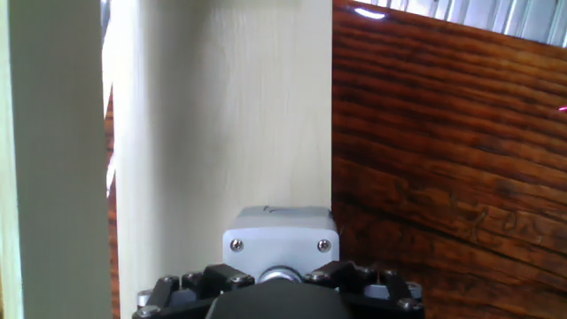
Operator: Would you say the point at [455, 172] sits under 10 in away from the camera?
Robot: No
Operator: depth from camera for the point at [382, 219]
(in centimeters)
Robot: Roughly 57.1 cm
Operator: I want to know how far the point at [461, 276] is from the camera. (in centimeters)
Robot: Roughly 56.7 cm
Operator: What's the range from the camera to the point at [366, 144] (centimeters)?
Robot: Roughly 56.7 cm
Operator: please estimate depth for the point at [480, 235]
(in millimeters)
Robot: Roughly 561 mm
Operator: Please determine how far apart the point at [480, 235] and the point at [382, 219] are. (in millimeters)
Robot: Roughly 136 mm
